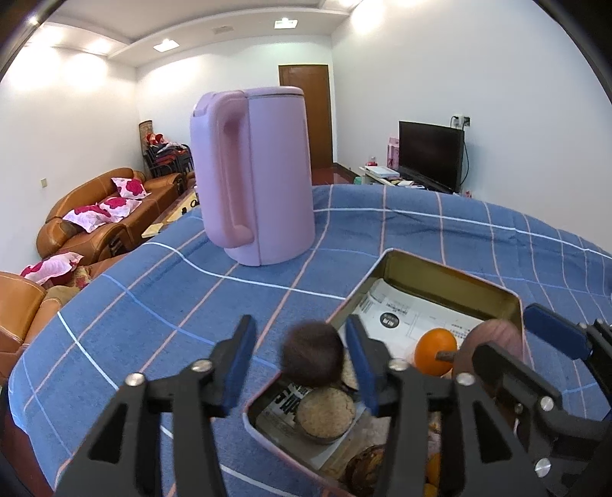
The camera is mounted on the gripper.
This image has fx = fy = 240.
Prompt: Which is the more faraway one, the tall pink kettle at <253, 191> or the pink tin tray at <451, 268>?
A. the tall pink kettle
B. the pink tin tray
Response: A

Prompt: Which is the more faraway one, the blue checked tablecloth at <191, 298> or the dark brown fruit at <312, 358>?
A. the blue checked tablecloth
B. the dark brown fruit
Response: A

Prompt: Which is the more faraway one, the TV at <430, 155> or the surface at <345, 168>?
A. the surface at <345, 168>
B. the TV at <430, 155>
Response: A

